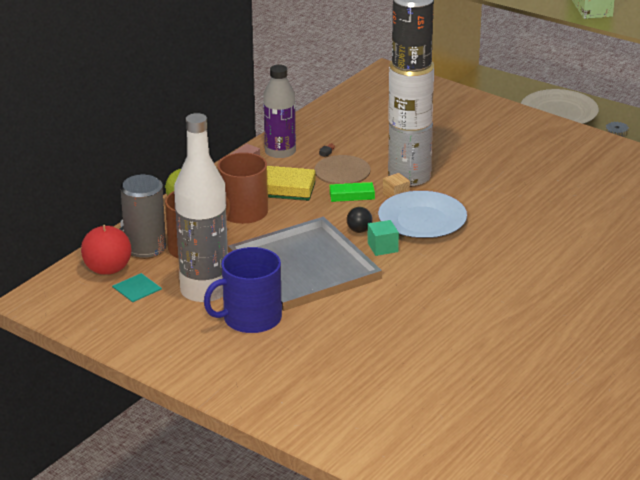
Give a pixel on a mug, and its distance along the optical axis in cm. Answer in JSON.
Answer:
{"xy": [249, 290], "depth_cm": 258.7}

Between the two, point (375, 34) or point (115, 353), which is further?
point (375, 34)

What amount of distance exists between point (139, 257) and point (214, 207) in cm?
23.6

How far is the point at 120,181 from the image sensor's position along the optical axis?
11.159ft

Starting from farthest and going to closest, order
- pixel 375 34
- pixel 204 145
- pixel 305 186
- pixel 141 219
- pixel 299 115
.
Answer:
1. pixel 375 34
2. pixel 299 115
3. pixel 305 186
4. pixel 141 219
5. pixel 204 145

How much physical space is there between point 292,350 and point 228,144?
1.14 meters

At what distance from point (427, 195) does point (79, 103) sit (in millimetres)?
710

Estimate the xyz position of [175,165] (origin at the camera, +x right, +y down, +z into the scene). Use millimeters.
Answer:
(-291, -150, 3529)

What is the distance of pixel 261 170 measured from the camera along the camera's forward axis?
9.538ft

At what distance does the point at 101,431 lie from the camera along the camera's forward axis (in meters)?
3.61

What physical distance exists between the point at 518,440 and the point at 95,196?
122.9 cm

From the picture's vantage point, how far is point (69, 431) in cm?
353.1

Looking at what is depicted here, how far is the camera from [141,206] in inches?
108.04

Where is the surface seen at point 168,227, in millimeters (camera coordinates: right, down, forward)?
(-241, -20, 2787)

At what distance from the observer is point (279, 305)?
263.6 centimetres

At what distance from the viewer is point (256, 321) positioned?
8.588ft

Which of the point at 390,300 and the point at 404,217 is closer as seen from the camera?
the point at 390,300

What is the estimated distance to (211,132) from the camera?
3.59 meters

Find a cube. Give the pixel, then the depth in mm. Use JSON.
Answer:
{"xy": [383, 237], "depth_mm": 2789}
